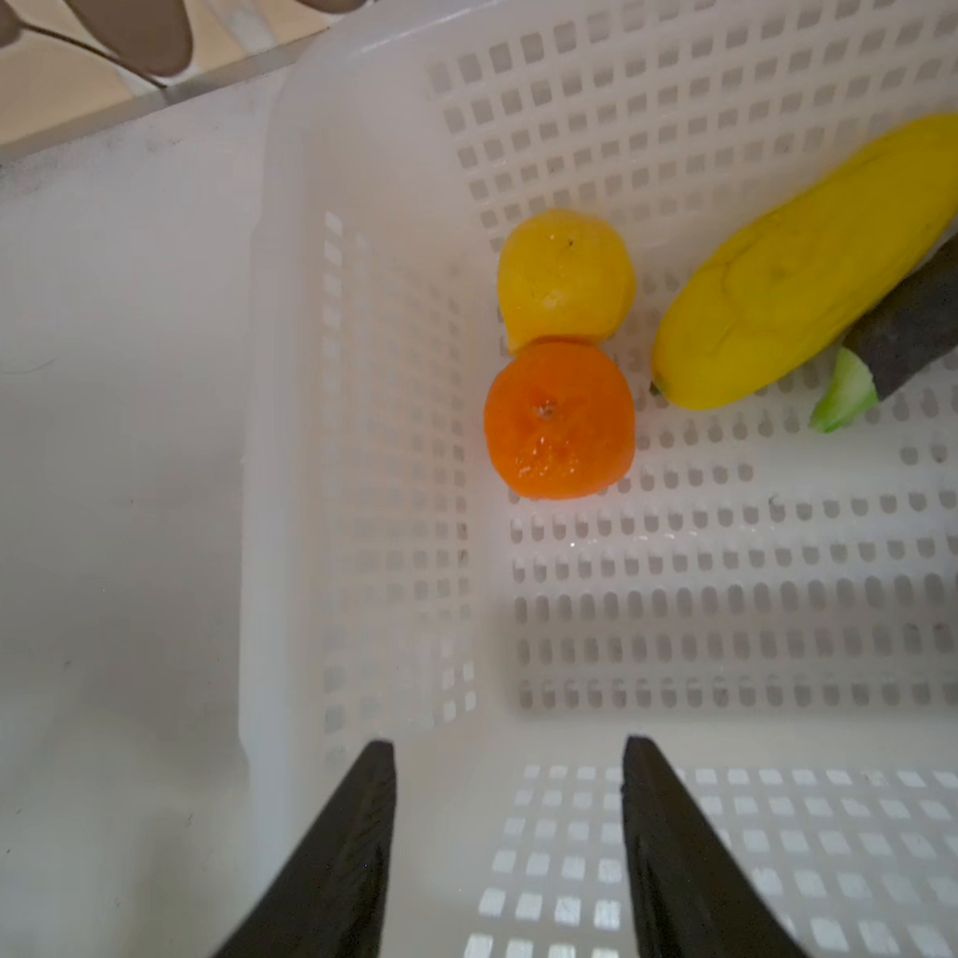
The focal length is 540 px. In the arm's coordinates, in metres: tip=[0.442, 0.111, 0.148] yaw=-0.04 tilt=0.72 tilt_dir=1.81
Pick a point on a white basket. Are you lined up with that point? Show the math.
White basket: at (385, 496)
Going straight down, the gripper lands at: (577, 667)
Offset right in the picture ≈ -0.057 m
Offset up in the picture ≈ 0.059 m
Picture right, in the arm's axes = (cos(yaw), sin(yaw)) = (cos(-0.04), sin(-0.04)) = (0.999, -0.040)
Picture up, in the arm's axes = (-sin(yaw), cos(yaw)) = (0.040, 0.999)
Move = offset right · picture right + offset up · picture up = -0.057 · (0.999, -0.040) + 0.059 · (0.040, 0.999) = (-0.055, 0.061) m
Goal = tip + move = (0.442, 0.111) + (-0.055, 0.061) = (0.387, 0.172) m
Length of the move = √((-0.055)² + 0.061²) = 0.082 m
Lined up (within 0.02 m)? 0.082 ≥ 0.02, so no
